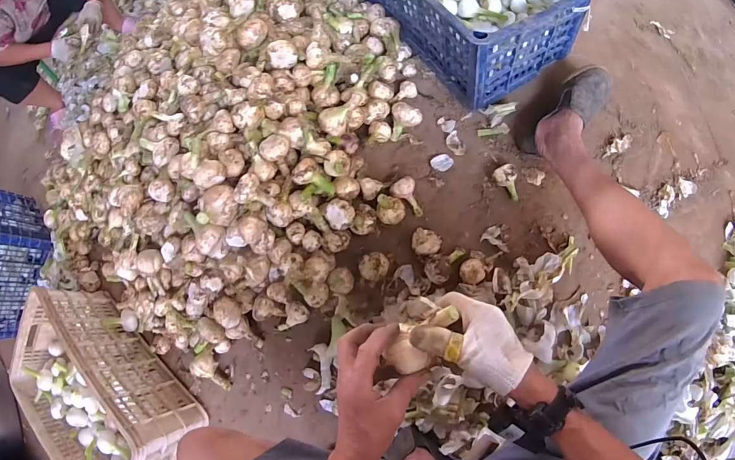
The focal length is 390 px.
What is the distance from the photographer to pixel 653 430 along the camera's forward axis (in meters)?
0.340

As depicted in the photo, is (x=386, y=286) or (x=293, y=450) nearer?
(x=293, y=450)

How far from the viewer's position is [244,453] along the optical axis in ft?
1.480

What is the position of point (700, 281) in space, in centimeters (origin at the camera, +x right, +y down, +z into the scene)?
(39.7, 4.6, 34.0)

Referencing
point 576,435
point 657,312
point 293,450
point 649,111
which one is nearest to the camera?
point 576,435

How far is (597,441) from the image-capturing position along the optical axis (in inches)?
11.48

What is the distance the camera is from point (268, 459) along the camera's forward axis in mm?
457

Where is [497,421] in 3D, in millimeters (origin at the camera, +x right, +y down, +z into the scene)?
(138, 202, 364)

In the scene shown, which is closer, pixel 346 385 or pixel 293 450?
pixel 346 385

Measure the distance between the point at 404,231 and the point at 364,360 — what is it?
430 millimetres

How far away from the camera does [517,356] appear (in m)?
0.345

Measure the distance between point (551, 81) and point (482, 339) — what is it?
0.656 m

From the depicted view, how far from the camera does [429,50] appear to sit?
0.774 metres

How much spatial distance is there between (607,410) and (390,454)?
42.5 centimetres

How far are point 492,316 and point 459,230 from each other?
0.393 metres

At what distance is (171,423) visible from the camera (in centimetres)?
69.2

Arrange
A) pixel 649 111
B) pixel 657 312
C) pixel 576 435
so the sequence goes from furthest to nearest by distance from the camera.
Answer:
pixel 649 111 > pixel 657 312 > pixel 576 435

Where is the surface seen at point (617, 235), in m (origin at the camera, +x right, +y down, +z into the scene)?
(0.355, -0.003, 0.477)

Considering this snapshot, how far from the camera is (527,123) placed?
29.12 inches

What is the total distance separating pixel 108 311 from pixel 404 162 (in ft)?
2.805

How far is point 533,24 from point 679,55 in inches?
22.21

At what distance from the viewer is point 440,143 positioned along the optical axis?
0.784 metres

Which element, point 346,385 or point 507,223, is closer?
point 346,385
